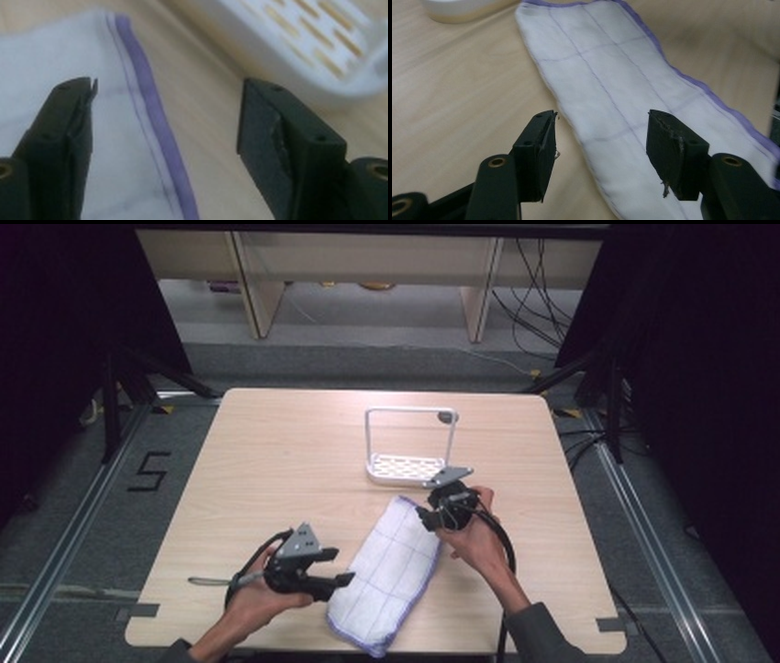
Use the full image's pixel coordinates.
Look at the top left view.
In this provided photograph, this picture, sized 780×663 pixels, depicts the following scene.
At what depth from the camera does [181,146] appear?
0.165m

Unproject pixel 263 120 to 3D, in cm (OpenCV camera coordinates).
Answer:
(1.6, 0.2, 9.1)

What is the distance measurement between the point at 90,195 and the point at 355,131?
0.128 m

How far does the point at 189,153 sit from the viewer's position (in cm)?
16.5

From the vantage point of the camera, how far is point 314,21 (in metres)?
0.195

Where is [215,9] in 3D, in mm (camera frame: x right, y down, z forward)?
(9, -46, 173)

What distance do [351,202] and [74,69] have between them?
0.126 metres

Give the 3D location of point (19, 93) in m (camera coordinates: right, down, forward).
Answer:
(-0.075, -0.007, 0.151)

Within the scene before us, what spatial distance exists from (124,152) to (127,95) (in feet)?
0.085

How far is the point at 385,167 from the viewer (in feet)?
0.244

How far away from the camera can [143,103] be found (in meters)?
0.166

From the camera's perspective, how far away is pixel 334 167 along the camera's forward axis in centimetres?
7.6

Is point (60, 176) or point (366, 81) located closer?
point (60, 176)

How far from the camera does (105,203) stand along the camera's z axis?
147mm

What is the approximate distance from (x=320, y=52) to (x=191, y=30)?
0.062 metres

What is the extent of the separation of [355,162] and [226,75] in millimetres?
113

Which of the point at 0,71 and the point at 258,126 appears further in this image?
the point at 0,71

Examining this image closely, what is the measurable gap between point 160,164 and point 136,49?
55mm

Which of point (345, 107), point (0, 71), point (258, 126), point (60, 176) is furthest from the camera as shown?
point (345, 107)

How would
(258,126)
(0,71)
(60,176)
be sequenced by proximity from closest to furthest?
(60,176), (258,126), (0,71)

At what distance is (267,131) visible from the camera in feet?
0.294

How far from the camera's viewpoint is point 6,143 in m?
0.143

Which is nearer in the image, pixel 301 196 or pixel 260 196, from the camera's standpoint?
pixel 301 196
